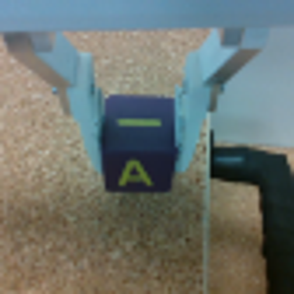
Does a 2 cm opening suffice to grasp the block at (138, 152) across its width? (yes/no) no
Give me the depth of the block at (138, 152). [centimetres] 18.9 cm
What is the length of the block at (138, 152) at its widest or tallest, whichever is longer (centimetres)? 5.5 cm
